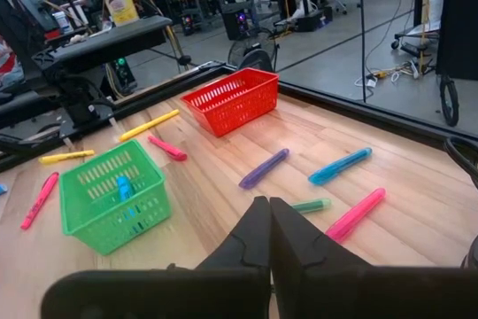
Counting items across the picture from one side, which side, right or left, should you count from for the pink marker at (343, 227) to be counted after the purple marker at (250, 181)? left
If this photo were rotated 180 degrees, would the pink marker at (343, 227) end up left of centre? yes
